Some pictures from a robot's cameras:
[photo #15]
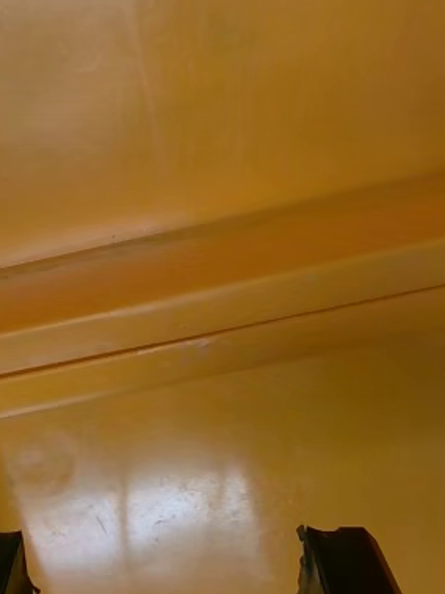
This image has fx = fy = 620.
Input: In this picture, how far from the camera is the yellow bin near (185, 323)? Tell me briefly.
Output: About 7.9 inches.
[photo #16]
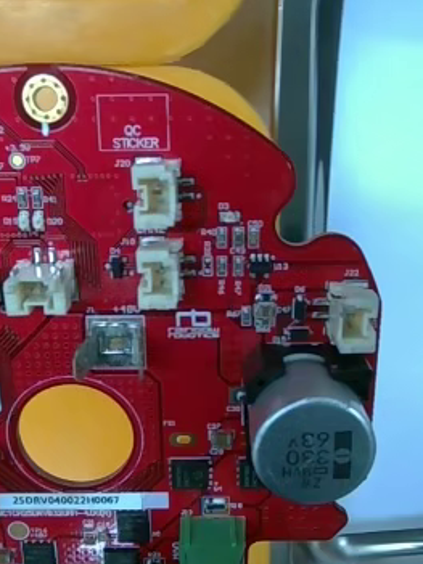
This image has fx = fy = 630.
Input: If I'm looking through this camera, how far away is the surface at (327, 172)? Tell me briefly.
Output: It's 8.4 inches away.
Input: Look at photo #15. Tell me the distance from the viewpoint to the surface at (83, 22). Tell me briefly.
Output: The depth is 8.9 inches.
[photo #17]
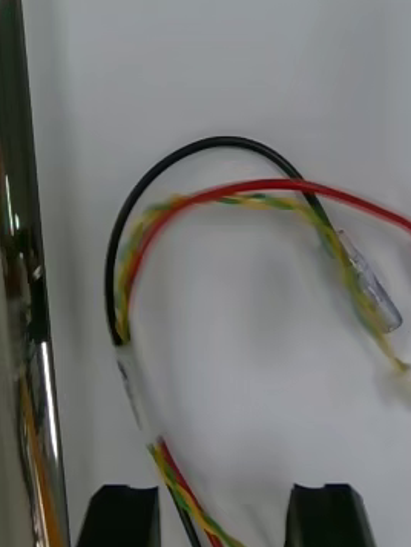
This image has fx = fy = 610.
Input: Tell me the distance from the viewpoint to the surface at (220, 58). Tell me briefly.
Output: That's 4.3 inches.
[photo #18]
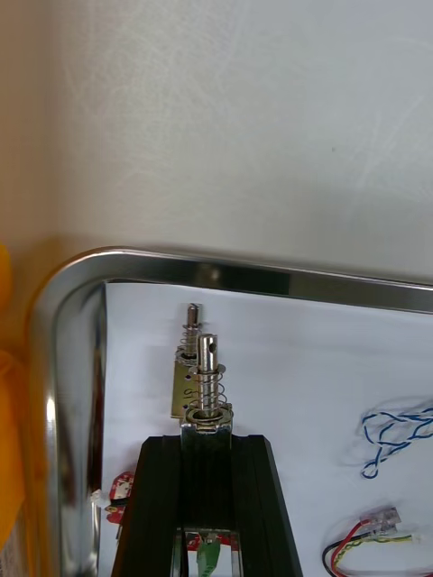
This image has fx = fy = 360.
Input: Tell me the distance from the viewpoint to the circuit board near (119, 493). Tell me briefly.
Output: Roughly 7.3 inches from the viewpoint.
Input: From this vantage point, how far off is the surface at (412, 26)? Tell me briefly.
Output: 5.1 inches.
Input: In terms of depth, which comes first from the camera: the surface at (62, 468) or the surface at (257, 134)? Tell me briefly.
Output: The surface at (257, 134) sits closer.
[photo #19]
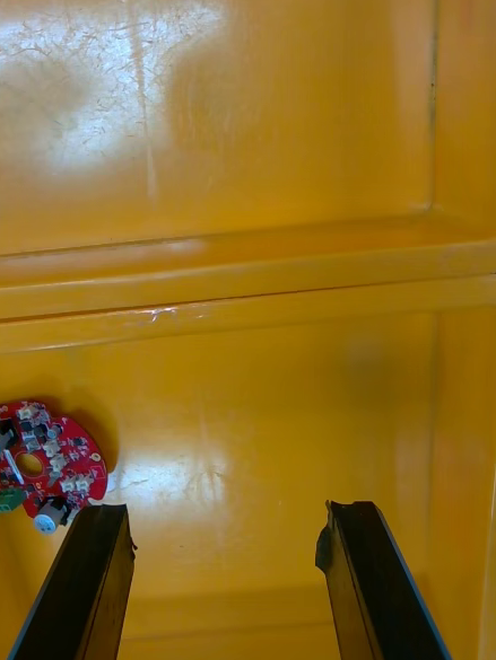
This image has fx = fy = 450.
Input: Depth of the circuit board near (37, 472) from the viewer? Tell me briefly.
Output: 11.5 inches or so.
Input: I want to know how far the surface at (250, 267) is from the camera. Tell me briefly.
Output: It's about 7.5 inches away.
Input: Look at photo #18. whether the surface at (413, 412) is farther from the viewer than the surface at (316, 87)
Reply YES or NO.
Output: YES
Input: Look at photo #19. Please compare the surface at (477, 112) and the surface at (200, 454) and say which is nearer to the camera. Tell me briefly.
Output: The closer one is the surface at (477, 112).
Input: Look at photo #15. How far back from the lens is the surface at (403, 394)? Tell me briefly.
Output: 11.2 inches from the camera.
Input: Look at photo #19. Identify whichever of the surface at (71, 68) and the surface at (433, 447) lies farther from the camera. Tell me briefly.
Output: The surface at (433, 447) is the farther one.
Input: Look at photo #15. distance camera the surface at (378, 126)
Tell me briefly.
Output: Estimated at 9.6 inches.
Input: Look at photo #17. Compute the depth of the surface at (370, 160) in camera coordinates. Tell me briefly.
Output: It's roughly 4.5 inches from the lens.
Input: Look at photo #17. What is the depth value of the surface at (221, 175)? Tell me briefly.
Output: 4.6 inches or so.
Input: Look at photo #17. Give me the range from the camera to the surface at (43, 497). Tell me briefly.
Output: The depth is 5.4 inches.
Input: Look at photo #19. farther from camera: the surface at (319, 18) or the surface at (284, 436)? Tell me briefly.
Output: The surface at (284, 436) is deeper.
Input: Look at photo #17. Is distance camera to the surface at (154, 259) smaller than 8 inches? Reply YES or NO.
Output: YES
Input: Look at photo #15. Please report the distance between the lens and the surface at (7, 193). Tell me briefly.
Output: Estimated at 9.8 inches.
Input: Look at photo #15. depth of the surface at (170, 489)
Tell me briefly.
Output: Estimated at 11.8 inches.
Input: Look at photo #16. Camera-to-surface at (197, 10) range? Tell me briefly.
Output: 5.5 inches, roughly.
